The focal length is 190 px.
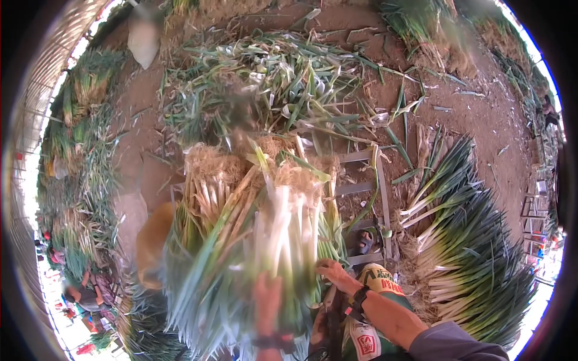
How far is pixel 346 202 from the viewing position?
107.6 cm

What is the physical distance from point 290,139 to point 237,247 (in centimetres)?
47.4

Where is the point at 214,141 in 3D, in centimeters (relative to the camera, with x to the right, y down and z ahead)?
(-50.3, -31.3, 114.6)

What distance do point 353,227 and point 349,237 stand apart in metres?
0.283

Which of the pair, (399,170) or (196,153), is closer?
(196,153)

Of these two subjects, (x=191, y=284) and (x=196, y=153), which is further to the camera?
(x=196, y=153)

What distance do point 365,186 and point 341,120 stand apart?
46.0cm

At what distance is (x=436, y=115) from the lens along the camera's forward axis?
0.964 m

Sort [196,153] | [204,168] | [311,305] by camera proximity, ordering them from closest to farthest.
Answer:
[311,305]
[204,168]
[196,153]

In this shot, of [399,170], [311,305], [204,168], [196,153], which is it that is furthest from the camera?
[399,170]

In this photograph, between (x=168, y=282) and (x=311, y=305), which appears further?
(x=168, y=282)

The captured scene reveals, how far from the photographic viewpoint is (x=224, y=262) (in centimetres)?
55.5

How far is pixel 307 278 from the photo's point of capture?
0.560 meters

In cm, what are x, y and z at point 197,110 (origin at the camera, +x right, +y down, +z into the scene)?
(-61.5, -51.9, 105.4)

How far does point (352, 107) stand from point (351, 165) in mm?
385

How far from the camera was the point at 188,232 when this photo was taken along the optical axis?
0.621m

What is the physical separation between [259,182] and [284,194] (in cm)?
12.4

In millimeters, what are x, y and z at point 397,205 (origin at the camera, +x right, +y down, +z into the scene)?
(676, 111, 1017)

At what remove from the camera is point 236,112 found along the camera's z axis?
1.053 m

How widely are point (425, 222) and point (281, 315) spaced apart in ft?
3.465

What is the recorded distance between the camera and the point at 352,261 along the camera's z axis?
797mm

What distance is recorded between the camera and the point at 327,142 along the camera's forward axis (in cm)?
107.2

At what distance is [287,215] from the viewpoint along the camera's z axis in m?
0.517
